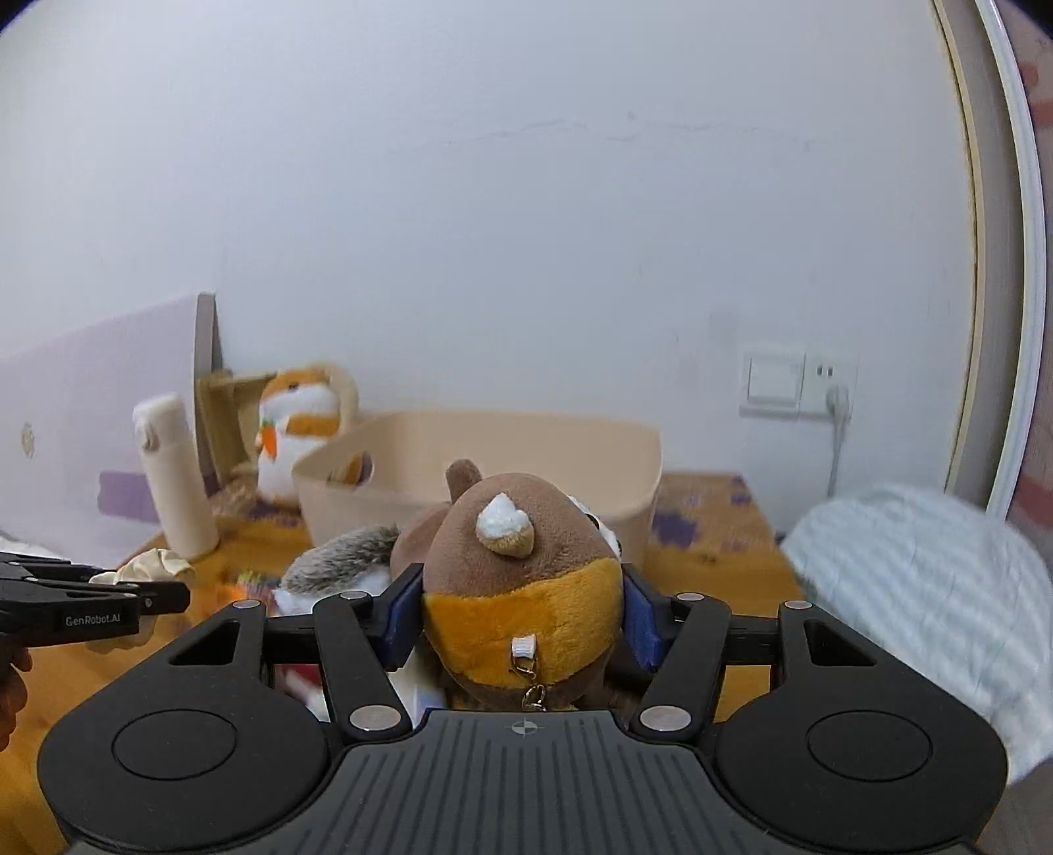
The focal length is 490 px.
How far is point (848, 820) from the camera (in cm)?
3.3
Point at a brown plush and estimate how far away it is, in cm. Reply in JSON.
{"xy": [557, 592], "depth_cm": 10.4}
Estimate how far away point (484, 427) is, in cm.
49.0
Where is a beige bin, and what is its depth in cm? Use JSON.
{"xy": [609, 464], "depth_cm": 46.8}
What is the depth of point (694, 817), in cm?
3.9
